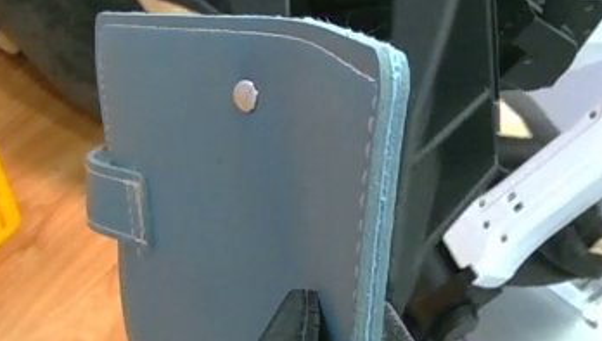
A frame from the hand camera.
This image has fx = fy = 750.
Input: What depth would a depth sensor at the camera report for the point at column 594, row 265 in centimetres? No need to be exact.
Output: 59 centimetres
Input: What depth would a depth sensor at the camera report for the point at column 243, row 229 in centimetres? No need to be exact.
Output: 15 centimetres
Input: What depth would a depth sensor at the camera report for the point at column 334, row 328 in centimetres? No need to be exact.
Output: 12 centimetres
